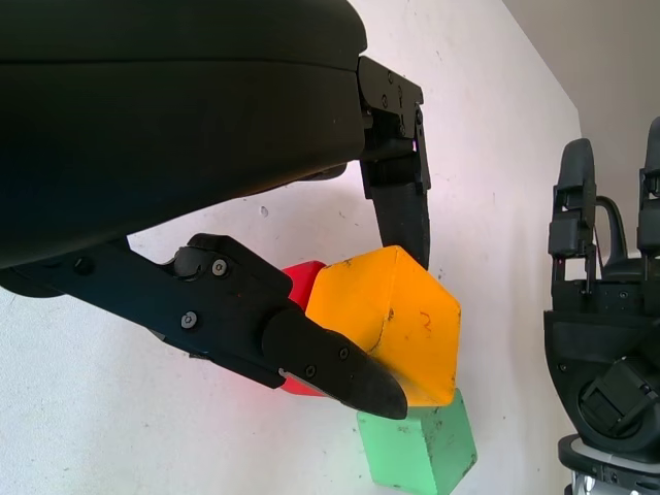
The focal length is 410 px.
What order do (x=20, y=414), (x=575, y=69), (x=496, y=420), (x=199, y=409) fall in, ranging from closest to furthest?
(x=20, y=414) → (x=199, y=409) → (x=496, y=420) → (x=575, y=69)

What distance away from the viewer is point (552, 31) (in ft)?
1.882

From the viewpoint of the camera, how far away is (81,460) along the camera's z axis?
150 millimetres

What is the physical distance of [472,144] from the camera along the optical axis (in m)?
0.386

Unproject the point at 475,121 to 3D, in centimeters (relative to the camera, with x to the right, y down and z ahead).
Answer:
(14.5, -12.1, 39.6)

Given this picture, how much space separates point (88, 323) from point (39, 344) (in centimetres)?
1.6

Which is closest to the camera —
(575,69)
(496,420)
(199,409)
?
(199,409)

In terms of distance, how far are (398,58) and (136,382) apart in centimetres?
28.8

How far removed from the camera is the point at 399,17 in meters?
0.327

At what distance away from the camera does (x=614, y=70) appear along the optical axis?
620 mm

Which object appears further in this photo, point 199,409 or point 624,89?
point 624,89

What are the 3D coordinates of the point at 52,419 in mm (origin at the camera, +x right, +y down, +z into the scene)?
(-101, 64, 146)

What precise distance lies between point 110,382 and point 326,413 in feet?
0.378

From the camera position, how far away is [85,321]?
15.4cm

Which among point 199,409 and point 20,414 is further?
point 199,409

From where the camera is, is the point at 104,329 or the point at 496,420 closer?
the point at 104,329

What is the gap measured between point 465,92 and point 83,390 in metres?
0.387

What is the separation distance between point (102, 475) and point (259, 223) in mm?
126

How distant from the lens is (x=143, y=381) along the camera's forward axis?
0.167 metres

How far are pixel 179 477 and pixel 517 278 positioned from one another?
0.355 m

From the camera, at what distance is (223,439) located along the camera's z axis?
0.619 ft

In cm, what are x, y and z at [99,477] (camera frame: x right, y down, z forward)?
(-8.8, 9.0, 15.3)

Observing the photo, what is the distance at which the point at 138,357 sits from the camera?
0.166 meters
